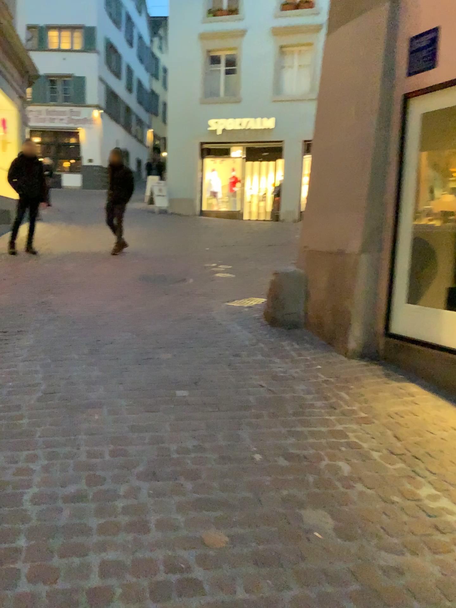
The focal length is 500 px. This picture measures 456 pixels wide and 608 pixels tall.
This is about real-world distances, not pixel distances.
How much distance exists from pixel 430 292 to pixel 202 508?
9.14 ft

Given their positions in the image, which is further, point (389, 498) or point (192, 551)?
point (389, 498)

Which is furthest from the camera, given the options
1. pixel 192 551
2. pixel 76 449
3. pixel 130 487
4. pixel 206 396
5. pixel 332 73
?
pixel 332 73

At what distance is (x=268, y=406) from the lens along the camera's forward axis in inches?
116

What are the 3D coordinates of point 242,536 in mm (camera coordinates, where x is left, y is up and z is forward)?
(-55, -869, 1827)

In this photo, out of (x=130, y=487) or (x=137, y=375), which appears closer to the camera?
(x=130, y=487)

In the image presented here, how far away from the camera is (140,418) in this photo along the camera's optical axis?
2654mm

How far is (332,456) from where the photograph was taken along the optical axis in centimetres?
247

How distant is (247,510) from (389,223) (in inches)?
104

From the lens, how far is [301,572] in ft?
5.56

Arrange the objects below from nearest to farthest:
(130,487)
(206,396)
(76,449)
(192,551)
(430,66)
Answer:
(192,551), (130,487), (76,449), (206,396), (430,66)

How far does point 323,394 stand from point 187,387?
0.86m

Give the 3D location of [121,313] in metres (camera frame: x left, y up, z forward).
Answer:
(0.95, -0.14, 4.50)

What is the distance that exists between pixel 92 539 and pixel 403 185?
128 inches

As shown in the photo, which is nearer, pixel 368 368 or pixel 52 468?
pixel 52 468

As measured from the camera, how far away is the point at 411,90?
3.64 meters

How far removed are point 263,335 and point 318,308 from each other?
0.55 meters

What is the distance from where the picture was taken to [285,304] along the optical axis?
4621 millimetres

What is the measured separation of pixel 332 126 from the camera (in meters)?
4.28

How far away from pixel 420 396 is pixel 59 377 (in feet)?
7.52

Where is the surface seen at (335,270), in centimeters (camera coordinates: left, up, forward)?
(-90, 22, 419)

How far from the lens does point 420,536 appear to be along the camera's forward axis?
1.94 meters

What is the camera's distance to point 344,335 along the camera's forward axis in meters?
4.03
